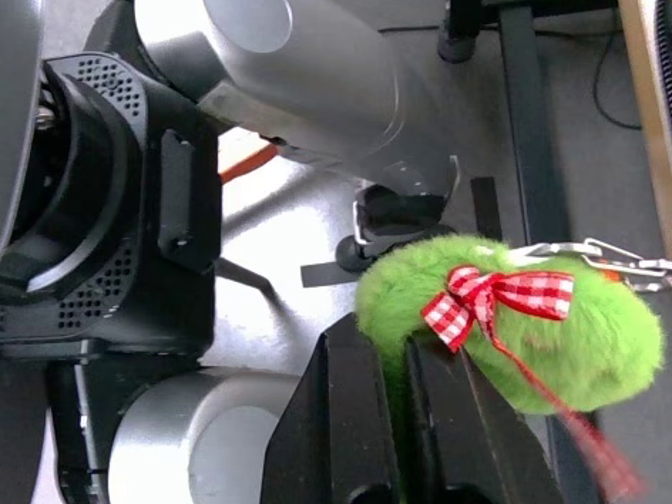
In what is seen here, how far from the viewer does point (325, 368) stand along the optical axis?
0.263 feet

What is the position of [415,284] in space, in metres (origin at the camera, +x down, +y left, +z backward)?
(0.005, -0.013, -0.090)

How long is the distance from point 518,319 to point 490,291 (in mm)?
11

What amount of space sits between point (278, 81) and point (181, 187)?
11.6 centimetres

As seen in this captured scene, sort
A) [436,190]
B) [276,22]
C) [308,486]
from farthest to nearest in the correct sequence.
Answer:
[436,190] > [276,22] > [308,486]

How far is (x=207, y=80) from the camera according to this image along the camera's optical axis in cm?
26.3

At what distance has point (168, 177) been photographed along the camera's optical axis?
18.5 centimetres

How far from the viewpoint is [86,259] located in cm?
16.2

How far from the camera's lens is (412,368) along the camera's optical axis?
3.11 inches

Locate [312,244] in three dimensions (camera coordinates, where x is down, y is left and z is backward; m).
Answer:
(-0.013, 0.042, -1.003)

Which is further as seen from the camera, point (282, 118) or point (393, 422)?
point (282, 118)

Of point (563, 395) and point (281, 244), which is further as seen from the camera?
point (281, 244)

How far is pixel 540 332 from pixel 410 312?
25 millimetres

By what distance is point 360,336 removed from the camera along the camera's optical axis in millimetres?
85

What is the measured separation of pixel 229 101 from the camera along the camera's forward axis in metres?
0.279

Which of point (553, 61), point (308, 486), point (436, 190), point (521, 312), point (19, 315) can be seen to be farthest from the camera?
point (553, 61)

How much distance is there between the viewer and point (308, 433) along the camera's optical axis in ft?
0.230

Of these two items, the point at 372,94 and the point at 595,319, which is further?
the point at 372,94

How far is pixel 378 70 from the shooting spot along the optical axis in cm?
34.1

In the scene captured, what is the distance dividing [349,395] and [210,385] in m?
0.156

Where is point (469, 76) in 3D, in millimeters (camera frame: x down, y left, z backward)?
(-302, -229, -982)

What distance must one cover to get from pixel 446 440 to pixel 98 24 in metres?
0.293

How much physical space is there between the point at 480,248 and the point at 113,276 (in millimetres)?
118
